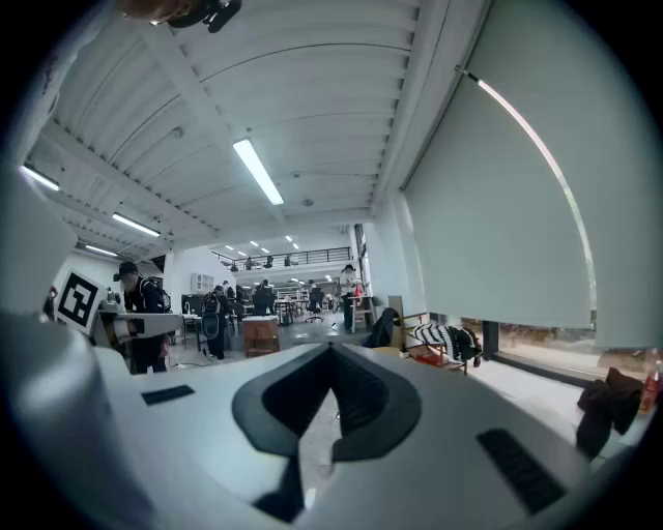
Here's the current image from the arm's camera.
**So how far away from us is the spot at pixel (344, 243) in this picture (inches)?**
Somewhere near 202.1 in.

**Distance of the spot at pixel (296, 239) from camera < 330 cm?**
No

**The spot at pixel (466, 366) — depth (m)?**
It's about 0.832 m away.

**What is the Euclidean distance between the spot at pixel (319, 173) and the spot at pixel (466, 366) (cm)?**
Somewhere around 278.3 cm.

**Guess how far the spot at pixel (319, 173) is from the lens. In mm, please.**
The camera is 2133 mm from the spot at pixel (319, 173).

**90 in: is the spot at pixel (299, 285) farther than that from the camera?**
Yes

